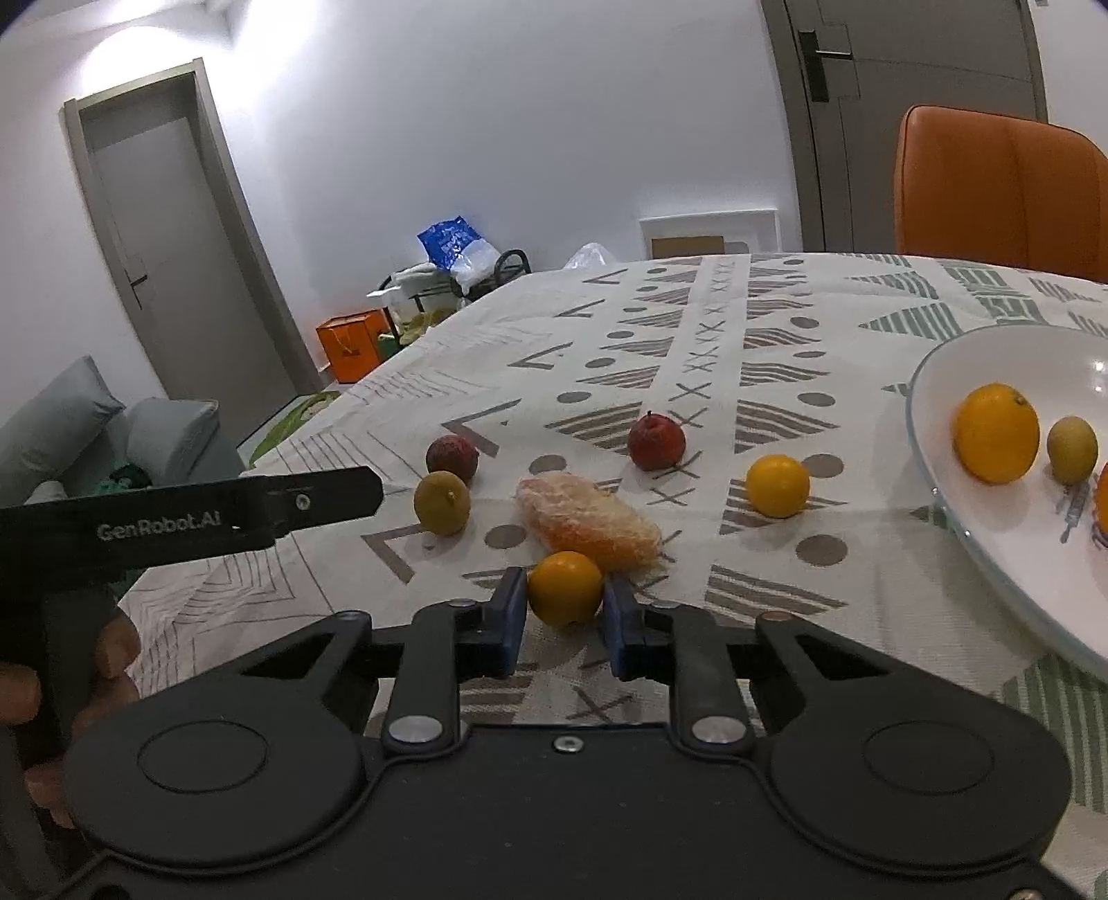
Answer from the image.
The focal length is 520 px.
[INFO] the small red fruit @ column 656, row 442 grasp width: 2.5 centimetres
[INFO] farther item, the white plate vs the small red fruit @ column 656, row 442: The small red fruit
